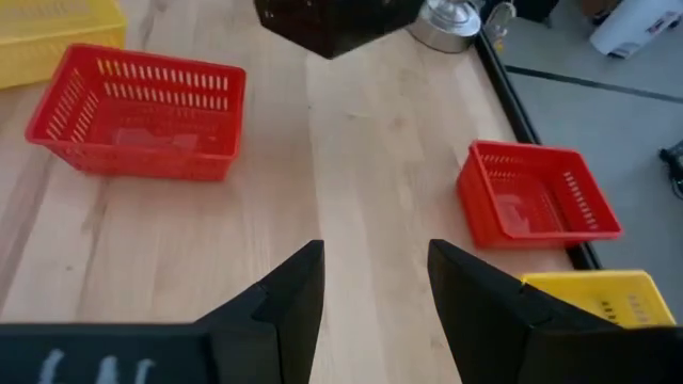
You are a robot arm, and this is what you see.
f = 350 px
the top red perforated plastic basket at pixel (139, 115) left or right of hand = Left
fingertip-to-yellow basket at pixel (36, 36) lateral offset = 0.276 metres to the left
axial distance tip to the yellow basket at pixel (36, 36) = 0.232 metres
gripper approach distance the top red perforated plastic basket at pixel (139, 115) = 0.258 metres
